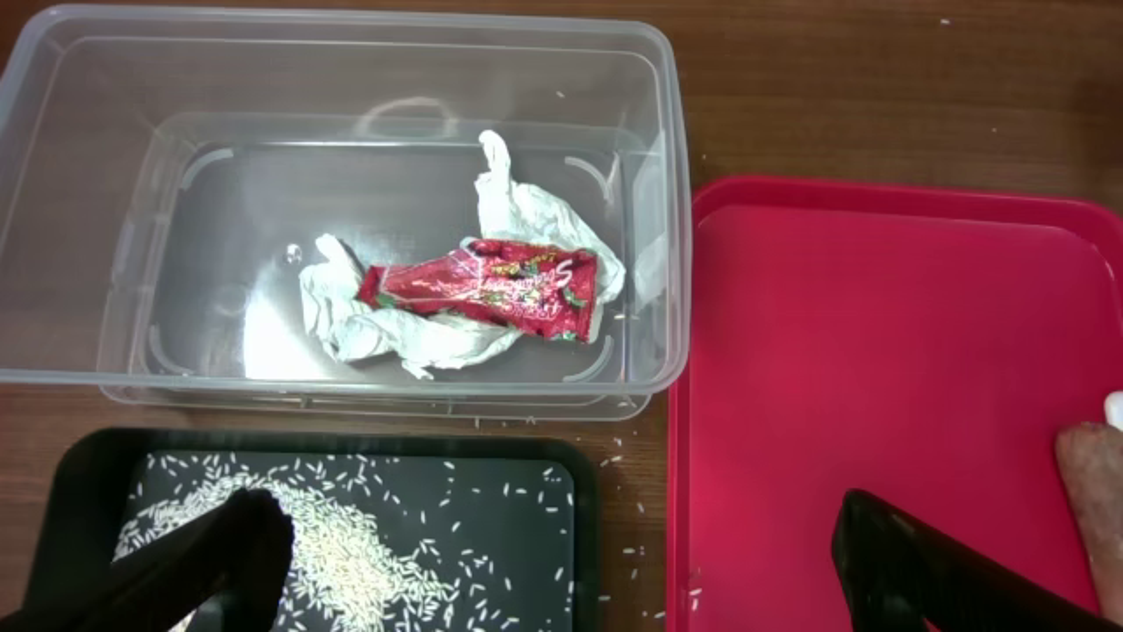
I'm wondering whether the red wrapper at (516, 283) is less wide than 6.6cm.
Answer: yes
